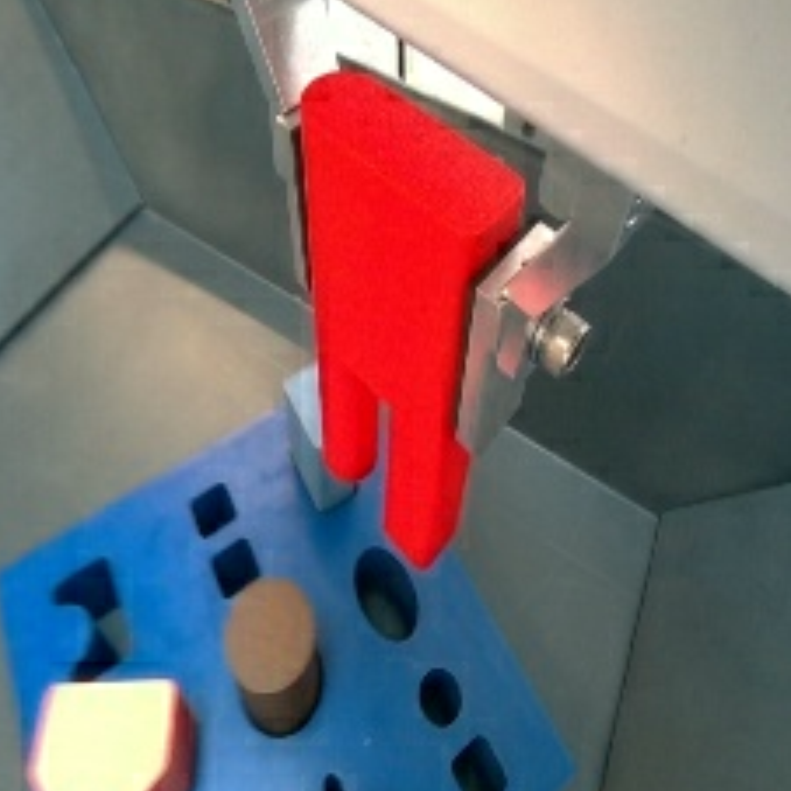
<question>Say how far the brown cylinder at 271,628 is from the red block at 404,215.
Options: 0.173 m | 0.353 m</question>
<answer>0.173 m</answer>
<question>Not the length, the width: how wide is the brown cylinder at 271,628?
Options: 0.062 m | 0.104 m | 0.023 m | 0.038 m</question>
<answer>0.038 m</answer>
<question>Depth of the brown cylinder at 271,628 from the viewer?
Options: 0.452 m | 0.839 m | 0.244 m</question>
<answer>0.244 m</answer>
